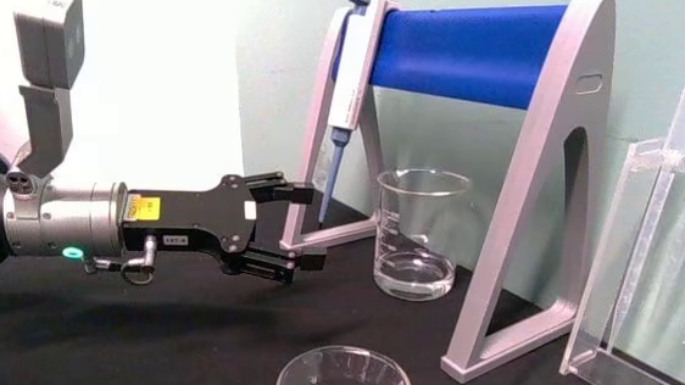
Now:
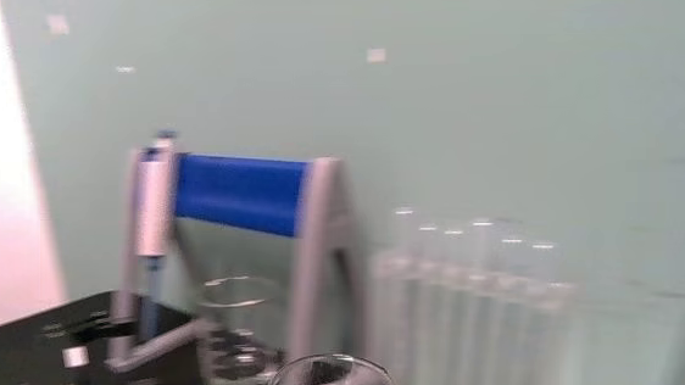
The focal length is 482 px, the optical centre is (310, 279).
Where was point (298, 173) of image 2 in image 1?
[543, 21]
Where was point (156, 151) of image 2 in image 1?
[366, 2]
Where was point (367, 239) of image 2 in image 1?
[610, 132]
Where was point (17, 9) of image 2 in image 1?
out of view
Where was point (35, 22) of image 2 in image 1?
out of view
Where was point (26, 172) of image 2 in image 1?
[226, 53]
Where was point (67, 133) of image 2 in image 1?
[269, 10]
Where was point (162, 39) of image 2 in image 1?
out of view
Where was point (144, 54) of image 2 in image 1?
out of view
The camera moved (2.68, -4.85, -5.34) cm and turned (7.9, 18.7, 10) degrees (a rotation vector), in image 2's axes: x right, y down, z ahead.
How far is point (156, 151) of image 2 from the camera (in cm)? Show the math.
In image 1: (366, 2)
Lens distortion: small
With the camera's turn undone = (366, 2) rotated by (-7.9, -18.7, -10) degrees = (167, 86)
Parallax in y = 86 − 151 = -65 px
Pixels from centre = 86 − 279 = -193 px
Depth = (focal length × move down − pixels from centre × move ahead) ÷ parallax = (482 × (-4.85) − (-193) × (-5.34)) ÷ (-65) = (-2337.7 − 1030.62) ÷ (-65) = -3368.32 ÷ (-65) = 51.8 cm
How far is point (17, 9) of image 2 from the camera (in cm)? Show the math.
In image 1: out of view, so can't triangulate
Depth ≈ 81.8 cm
